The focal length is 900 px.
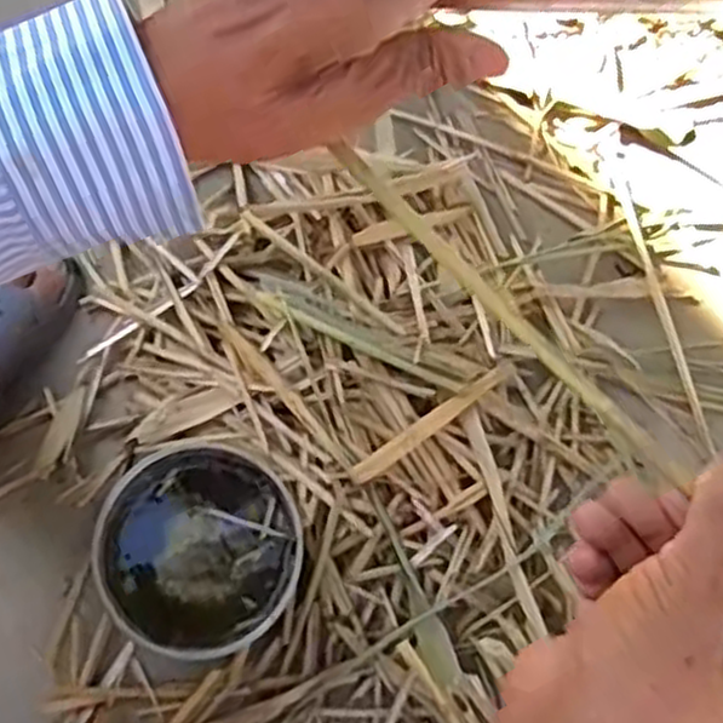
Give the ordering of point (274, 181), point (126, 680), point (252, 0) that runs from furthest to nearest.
point (274, 181)
point (126, 680)
point (252, 0)

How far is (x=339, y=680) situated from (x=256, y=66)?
60.1 centimetres

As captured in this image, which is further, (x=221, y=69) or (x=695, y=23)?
(x=695, y=23)

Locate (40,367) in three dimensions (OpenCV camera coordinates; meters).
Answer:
(-0.290, 0.005, 0.811)

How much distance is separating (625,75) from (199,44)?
0.763 metres

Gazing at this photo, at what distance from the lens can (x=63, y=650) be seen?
76.3cm

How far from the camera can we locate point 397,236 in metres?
0.843

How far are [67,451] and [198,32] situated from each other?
0.583m

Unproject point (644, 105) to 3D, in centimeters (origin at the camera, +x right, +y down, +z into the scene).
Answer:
(30.1, -27.2, 93.5)

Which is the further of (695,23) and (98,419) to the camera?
(695,23)

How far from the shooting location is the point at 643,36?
37.37 inches

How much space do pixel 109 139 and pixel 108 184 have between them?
0.051ft

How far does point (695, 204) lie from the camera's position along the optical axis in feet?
3.013

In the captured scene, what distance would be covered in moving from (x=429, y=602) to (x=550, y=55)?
1.898 ft

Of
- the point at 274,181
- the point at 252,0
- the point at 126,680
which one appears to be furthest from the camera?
the point at 274,181

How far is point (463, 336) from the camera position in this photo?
32.03 inches

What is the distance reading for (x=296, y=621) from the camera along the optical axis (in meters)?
0.772

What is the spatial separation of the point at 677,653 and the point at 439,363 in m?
0.500

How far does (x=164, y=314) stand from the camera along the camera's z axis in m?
0.820

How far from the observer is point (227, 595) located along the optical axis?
30.92 inches

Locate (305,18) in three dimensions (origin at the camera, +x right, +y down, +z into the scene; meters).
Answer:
(-0.018, -0.111, 0.281)

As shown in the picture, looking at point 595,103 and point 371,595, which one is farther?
point 595,103

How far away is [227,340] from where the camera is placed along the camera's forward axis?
2.599 ft
